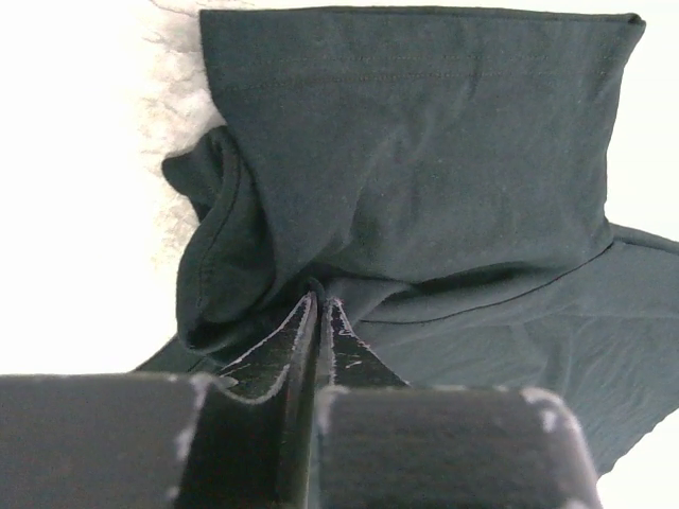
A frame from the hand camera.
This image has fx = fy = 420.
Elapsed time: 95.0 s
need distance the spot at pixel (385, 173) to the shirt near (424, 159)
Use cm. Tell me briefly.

Best guess: 2.1 cm.

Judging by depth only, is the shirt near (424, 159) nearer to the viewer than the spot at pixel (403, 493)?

no

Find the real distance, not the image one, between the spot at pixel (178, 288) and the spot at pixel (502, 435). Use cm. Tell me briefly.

Close to 15.1 cm.

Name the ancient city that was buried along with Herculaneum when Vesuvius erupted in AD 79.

Pompeii

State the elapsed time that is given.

The elapsed time is 95.0 s.

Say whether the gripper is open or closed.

The gripper is closed, with its fingertips together.

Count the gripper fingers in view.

Two fingers

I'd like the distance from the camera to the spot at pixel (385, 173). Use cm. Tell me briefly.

It's 18.1 cm away.

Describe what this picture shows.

A gripper reaches toward a dark, partly folded garment lying on a bright white surface.

